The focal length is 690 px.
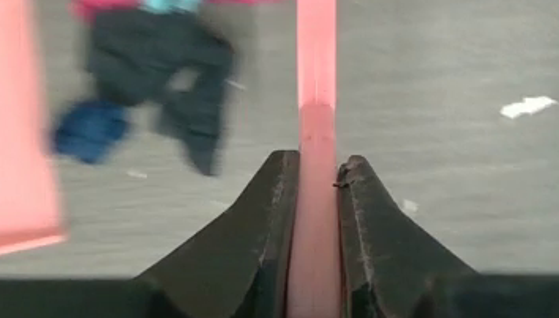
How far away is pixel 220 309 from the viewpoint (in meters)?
0.071

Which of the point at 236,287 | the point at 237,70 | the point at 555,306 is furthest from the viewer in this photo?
the point at 237,70

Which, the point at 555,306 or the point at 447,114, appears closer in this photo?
the point at 555,306

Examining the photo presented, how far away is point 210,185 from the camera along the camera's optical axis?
401 millimetres

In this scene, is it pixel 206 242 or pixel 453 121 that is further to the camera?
pixel 453 121

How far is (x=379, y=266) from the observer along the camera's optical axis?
8.5 centimetres

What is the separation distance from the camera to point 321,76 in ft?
0.533

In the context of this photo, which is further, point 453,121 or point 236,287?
point 453,121

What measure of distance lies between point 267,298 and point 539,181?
1.147 ft

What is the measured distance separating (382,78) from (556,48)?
0.102 meters

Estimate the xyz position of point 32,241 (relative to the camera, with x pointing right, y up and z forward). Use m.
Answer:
(-0.139, -0.046, 0.405)

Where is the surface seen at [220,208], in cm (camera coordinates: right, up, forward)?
(-3.3, -2.7, 40.4)

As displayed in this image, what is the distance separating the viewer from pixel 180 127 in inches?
15.22

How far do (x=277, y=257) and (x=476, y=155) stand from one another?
0.322m

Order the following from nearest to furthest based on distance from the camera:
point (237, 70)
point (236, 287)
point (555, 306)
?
point (555, 306), point (236, 287), point (237, 70)

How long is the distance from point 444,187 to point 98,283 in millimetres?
378

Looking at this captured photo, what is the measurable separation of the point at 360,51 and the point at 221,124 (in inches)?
3.48

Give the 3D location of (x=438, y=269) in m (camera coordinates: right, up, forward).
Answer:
(0.020, -0.014, 0.085)

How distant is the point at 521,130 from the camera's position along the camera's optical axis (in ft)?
1.281

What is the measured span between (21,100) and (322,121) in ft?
0.913

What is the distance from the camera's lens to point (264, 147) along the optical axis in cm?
39.5

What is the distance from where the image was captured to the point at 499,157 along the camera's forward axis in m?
0.394

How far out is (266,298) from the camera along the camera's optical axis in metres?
0.083
